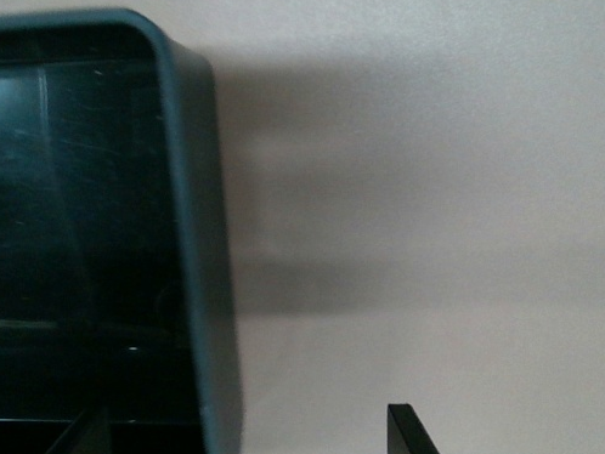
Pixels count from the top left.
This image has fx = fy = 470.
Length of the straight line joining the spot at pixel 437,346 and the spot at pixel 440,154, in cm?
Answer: About 11.2 centimeters.
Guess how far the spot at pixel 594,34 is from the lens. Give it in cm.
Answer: About 21.8 centimeters.
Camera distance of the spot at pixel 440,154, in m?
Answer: About 0.238 meters.
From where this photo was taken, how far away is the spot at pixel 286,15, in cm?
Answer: About 21.8 centimeters.
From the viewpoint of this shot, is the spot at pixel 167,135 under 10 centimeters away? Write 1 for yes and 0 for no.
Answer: 0
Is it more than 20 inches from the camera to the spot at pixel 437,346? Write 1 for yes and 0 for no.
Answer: 0
